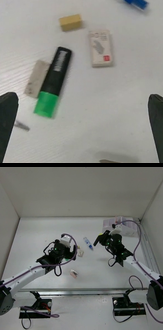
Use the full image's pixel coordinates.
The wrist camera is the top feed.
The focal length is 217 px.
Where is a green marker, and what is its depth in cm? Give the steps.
Location: (53, 83)
Opposite edges: (42, 116), (63, 47)
Size in the image = sqrt((63 - 42)^2 + (116 - 47)^2) = 72 px
True size ≈ 10.4 cm
Distance = focal length * true size / size in the image = 217 * 10.4 / 72 = 31.3 cm
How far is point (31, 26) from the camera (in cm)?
33.9
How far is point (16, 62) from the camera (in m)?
0.324
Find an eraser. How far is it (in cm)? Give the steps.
Location: (71, 21)
Opposite edges: (60, 25), (82, 21)
Size in the image = sqrt((82 - 60)^2 + (25 - 21)^2) = 22 px
True size ≈ 3.4 cm
Distance = focal length * true size / size in the image = 217 * 3.4 / 22 = 33.5 cm
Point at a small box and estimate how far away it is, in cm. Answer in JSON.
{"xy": [100, 48], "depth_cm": 32.2}
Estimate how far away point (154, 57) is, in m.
0.339
